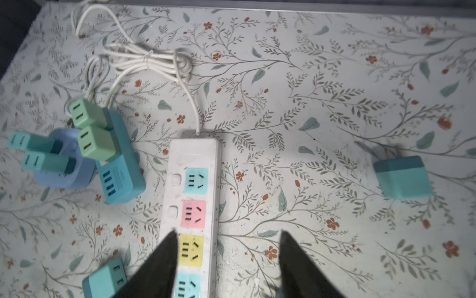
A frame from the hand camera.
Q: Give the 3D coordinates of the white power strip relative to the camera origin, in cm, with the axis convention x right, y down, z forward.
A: (-5.3, 4.9, 24.0)
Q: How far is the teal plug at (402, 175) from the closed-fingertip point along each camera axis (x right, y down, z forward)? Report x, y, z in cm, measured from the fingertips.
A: (21.0, -1.6, 10.6)
